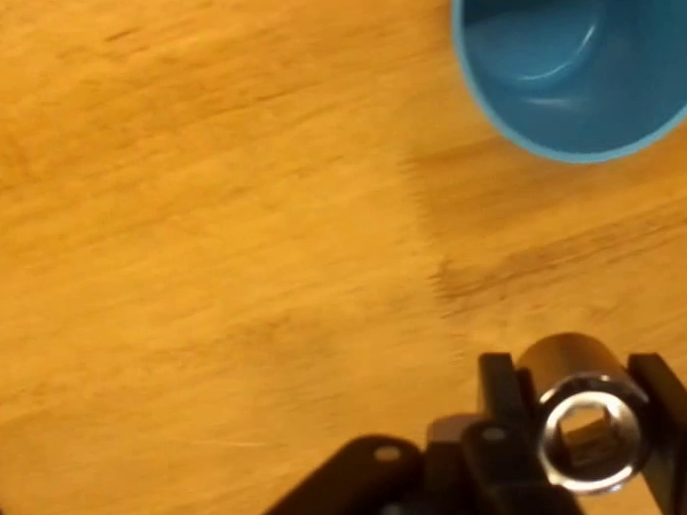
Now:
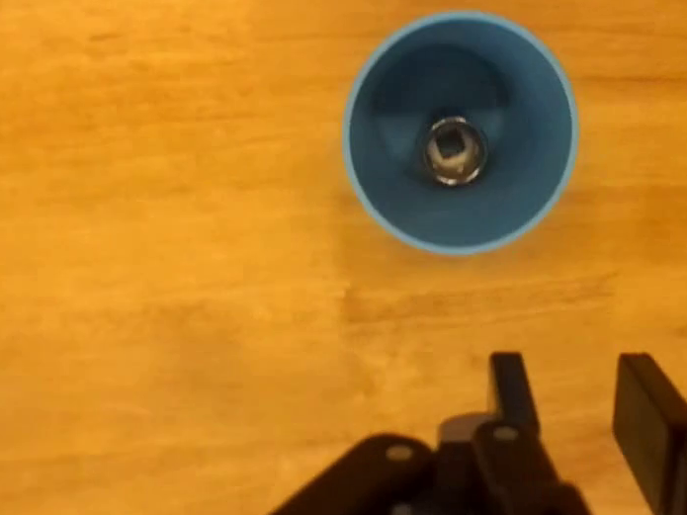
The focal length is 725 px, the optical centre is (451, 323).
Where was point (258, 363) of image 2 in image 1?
[361, 364]
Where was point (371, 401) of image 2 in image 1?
hidden
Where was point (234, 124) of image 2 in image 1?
[282, 102]
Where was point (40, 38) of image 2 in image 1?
[51, 54]
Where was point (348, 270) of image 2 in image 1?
[438, 240]
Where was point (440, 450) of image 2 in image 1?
on the gripper
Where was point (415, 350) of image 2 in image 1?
[528, 314]
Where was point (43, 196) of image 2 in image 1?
[95, 232]
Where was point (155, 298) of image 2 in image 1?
[237, 317]
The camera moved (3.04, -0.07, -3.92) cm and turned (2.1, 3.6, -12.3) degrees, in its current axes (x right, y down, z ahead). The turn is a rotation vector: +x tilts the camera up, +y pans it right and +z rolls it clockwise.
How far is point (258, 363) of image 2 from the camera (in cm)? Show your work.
In image 1: (361, 364)
Lens distortion: small
Without the rotation = (361, 364) rotated by (-2.1, -3.6, 12.3) degrees = (305, 366)
Disparity in x = 305 − 258 = 47 px
Pixels from centre = 305 − 451 = -146 px
Depth = (focal length × move right − pixels from centre × move ahead) ÷ disparity = (725 × 3.04 − (-146) × (-3.92)) ÷ 47 = (2204 − 572.32) ÷ 47 = 1631.68 ÷ 47 = 34.7 cm
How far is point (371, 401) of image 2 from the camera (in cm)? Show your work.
In image 1: hidden, so can't triangulate
Depth ≈ 36.4 cm
